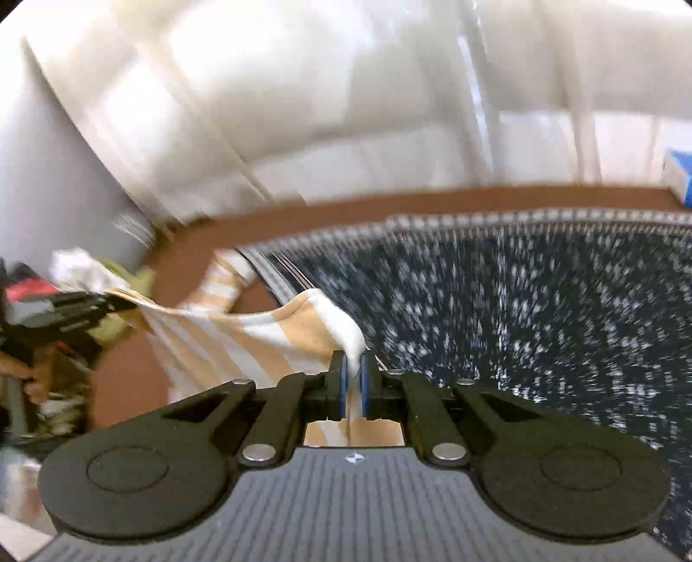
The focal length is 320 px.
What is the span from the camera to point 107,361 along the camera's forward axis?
53.6cm

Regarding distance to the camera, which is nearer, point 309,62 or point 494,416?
point 494,416

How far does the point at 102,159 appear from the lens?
2.358 feet

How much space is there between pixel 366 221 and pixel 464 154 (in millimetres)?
199

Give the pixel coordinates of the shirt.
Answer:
(268,342)

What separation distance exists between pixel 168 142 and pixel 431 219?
24.83 inches

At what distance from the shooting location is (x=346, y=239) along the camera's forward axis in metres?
0.509

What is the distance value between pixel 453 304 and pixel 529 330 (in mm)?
92

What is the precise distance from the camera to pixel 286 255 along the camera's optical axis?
0.543 metres

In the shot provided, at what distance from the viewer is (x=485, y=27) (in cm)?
30.9

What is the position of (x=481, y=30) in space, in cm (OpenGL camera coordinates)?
(17.2, 33.9, -31.4)

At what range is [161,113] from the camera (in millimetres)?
565

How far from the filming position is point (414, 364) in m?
0.317

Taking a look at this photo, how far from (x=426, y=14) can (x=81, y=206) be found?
960 millimetres

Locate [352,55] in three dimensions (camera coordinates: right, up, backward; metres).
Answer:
(-0.003, 0.338, -0.400)

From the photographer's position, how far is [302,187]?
0.653 meters

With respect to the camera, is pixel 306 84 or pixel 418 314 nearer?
pixel 418 314

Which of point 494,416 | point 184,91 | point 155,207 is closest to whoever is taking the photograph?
point 494,416
